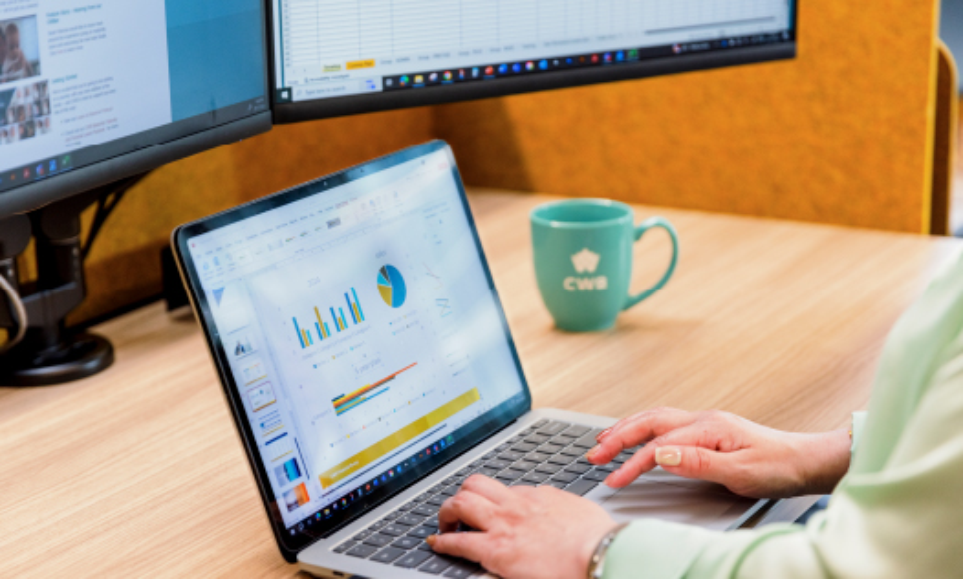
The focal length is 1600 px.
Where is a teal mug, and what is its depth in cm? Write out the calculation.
Pixel: (590, 261)
Edge pixels: (577, 330), (601, 200)
Size in pixels = √((601 - 577)² + (330 - 200)²) = 132 px
True size ≈ 10.2 cm
Depth = focal length · true size / size in pixels = 1600 · 10.2 / 132 = 123.6 cm
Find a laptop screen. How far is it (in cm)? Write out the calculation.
Pixel: (354, 334)
Edge pixels: (343, 521), (365, 165)
Size in pixels = √((365 - 343)² + (521 - 165)²) = 357 px
True size ≈ 21.6 cm
Depth = focal length · true size / size in pixels = 1600 · 21.6 / 357 = 96.8 cm
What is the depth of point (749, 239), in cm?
146.8
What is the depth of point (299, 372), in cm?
93.7
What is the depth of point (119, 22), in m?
0.983
